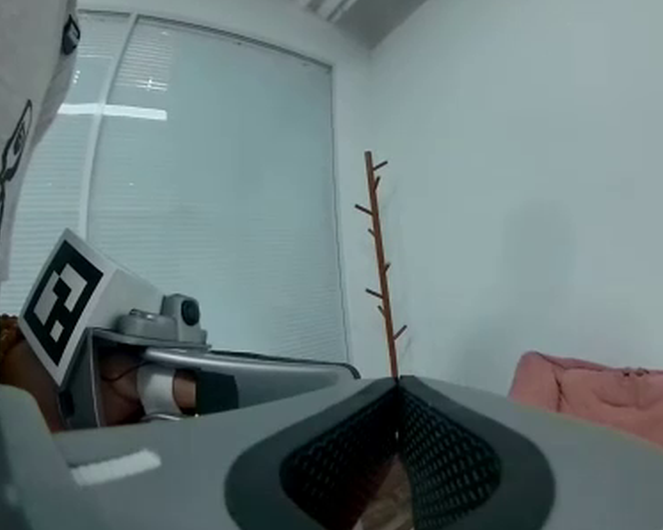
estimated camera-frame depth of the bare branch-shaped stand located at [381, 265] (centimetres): 119
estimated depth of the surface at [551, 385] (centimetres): 53
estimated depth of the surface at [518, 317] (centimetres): 80
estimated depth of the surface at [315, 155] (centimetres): 131
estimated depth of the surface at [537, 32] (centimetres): 60
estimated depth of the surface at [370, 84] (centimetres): 147
